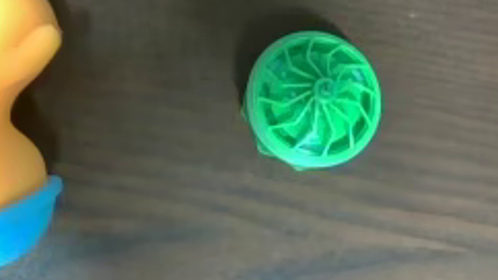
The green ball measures 2.0 inches across.
